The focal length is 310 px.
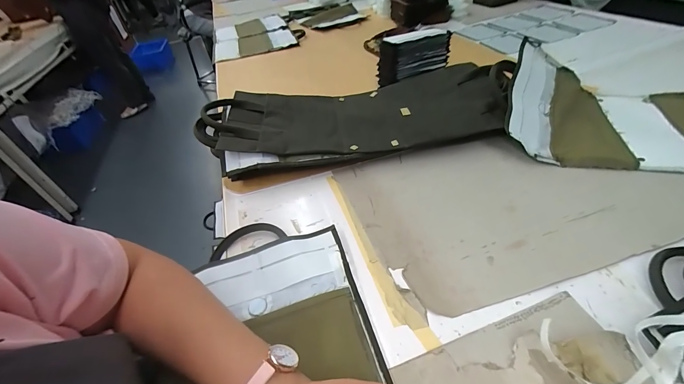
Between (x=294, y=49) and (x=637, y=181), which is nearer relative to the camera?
(x=637, y=181)

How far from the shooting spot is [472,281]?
0.36 m

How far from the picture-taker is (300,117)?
0.62 meters

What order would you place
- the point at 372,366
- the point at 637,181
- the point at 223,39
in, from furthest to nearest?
1. the point at 223,39
2. the point at 637,181
3. the point at 372,366

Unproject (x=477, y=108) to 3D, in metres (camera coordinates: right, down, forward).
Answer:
(0.250, -0.155, 0.563)

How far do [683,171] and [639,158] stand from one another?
53mm

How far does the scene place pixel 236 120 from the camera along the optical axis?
583mm

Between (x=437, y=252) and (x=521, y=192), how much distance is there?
0.596 feet

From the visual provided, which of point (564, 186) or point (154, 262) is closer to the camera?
point (154, 262)

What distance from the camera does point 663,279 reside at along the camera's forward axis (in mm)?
338

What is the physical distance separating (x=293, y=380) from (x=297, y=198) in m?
0.29

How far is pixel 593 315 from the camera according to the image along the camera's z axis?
12.69 inches

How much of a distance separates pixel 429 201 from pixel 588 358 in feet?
0.81

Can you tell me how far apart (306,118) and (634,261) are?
1.794 ft

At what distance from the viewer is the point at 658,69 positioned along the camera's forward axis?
2.263ft

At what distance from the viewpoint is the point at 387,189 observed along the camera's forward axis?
19.59 inches

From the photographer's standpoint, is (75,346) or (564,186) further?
(564,186)

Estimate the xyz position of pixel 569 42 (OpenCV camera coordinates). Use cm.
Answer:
(65.0, -42.7, 87.3)

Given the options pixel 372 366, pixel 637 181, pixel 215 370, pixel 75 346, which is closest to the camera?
pixel 75 346

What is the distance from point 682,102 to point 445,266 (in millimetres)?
618

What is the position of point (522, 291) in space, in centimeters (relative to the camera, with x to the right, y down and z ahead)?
(20.6, 11.3, 34.8)

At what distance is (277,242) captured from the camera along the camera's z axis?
0.41 metres

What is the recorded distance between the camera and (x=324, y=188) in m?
0.51
